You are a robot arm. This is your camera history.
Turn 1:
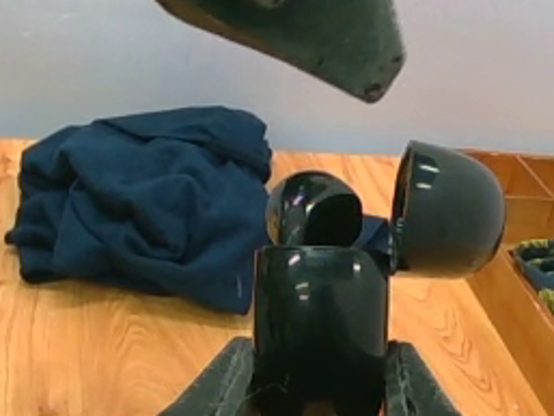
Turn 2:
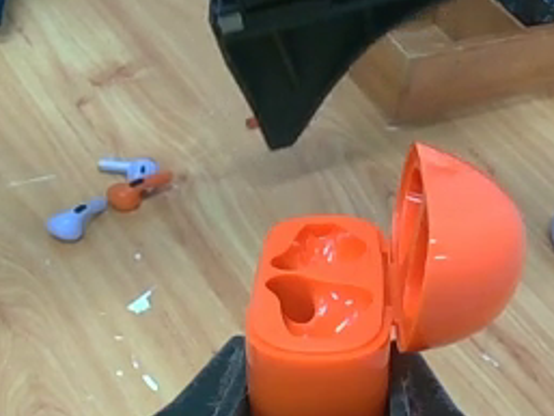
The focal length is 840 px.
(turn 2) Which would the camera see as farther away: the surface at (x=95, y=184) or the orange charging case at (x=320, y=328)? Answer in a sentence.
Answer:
Between the surface at (x=95, y=184) and the orange charging case at (x=320, y=328), the one lying at greater depth is the surface at (x=95, y=184).
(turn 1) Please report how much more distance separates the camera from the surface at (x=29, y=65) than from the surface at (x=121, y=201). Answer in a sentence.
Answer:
Along the optical axis, the surface at (x=29, y=65) is offset behind the surface at (x=121, y=201) by 191 mm.
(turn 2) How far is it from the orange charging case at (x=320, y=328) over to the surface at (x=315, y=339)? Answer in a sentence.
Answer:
From the orange charging case at (x=320, y=328) to the surface at (x=315, y=339) it is 6 mm.
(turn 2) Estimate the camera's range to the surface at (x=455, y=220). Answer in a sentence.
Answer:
The distance from the camera to the surface at (x=455, y=220) comes out to 111 mm.
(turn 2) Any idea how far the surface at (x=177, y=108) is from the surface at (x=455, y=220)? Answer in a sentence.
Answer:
Measured point to point, the surface at (x=177, y=108) and the surface at (x=455, y=220) are 380 mm apart.
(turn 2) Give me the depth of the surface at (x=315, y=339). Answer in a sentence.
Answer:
From where the picture was taken, the surface at (x=315, y=339) is about 111 mm away.
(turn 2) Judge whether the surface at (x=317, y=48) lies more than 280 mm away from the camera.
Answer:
yep
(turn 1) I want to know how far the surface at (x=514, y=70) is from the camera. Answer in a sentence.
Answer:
The distance between the lens and the surface at (x=514, y=70) is 847 mm.
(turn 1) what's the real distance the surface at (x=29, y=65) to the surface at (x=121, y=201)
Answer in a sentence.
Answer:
The direct distance between the surface at (x=29, y=65) and the surface at (x=121, y=201) works out to 249 mm.
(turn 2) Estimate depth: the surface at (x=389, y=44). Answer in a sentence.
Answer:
The range from the camera to the surface at (x=389, y=44) is 475 mm.
